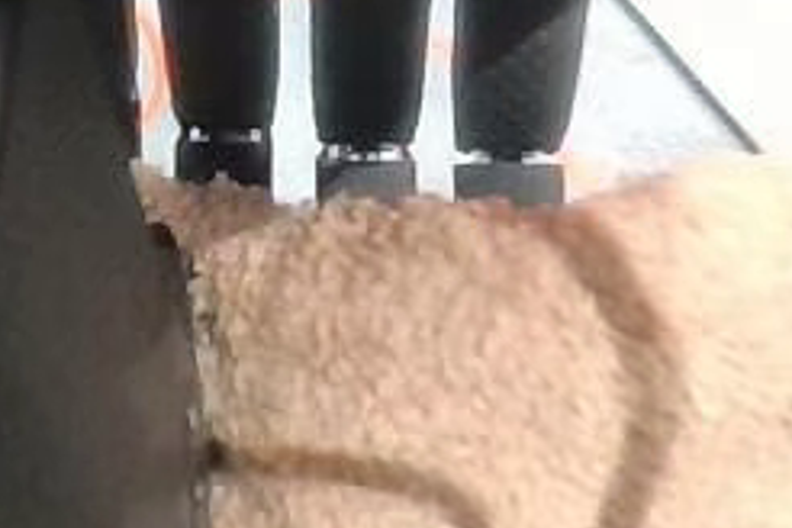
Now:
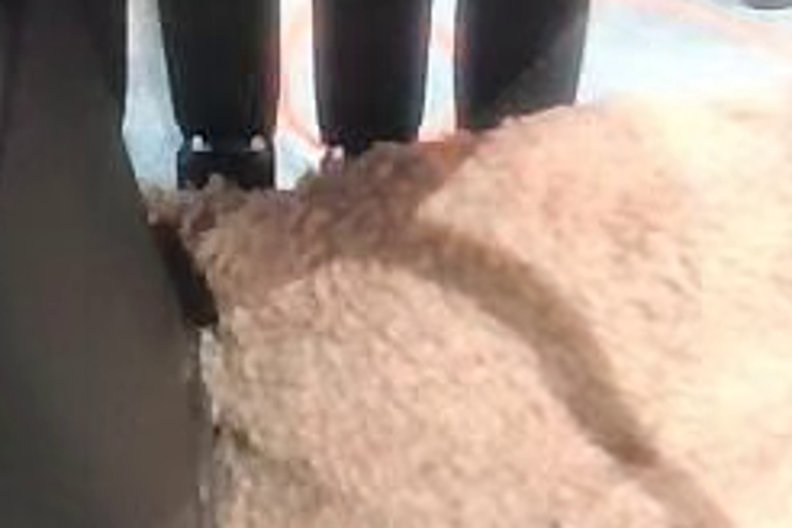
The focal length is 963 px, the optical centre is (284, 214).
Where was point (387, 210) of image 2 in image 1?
moved
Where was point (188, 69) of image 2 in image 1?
on the gripper
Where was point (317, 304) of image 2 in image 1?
moved
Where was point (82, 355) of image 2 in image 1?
on the gripper
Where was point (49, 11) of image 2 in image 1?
on the gripper
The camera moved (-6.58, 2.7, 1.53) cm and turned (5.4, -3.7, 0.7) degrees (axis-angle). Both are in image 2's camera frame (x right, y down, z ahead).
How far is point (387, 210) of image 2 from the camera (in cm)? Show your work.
Same point in image 1: it moved, so can't triangulate
Depth by eye ≈ 10.8 cm
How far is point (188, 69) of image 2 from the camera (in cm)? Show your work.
Same point in image 1: it moves with the camera, so can't triangulate
Depth by eye ≈ 12.1 cm
